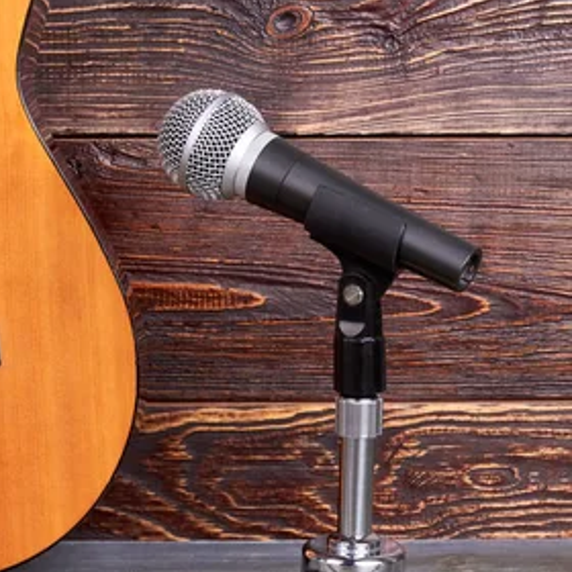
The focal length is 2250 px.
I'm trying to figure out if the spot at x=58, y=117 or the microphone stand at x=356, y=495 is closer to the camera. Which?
microphone stand at x=356, y=495
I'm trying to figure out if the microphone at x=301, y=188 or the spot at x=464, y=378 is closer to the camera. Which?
microphone at x=301, y=188
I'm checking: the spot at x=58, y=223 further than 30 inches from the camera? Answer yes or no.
yes
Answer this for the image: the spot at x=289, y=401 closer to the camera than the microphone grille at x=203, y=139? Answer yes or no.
no
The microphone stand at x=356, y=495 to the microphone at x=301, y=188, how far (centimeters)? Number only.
14.8
